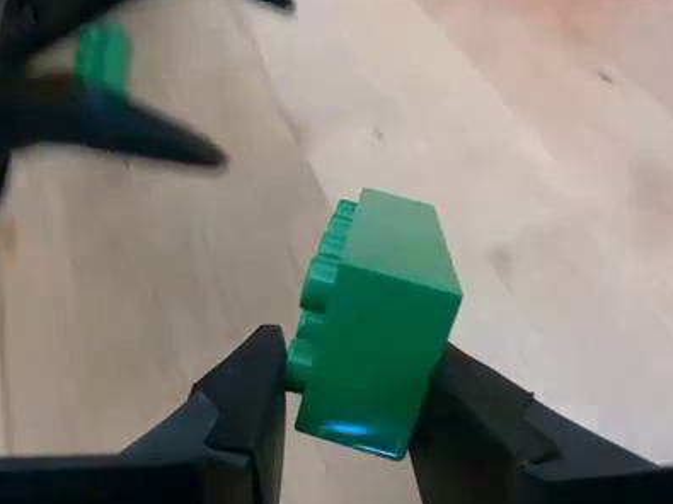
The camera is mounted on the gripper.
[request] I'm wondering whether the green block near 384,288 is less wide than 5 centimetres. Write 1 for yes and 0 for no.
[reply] 1
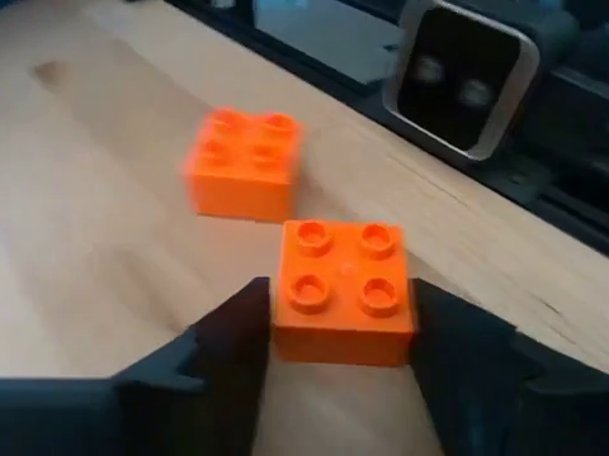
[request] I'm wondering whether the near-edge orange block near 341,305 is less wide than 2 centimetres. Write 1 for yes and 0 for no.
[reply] 0
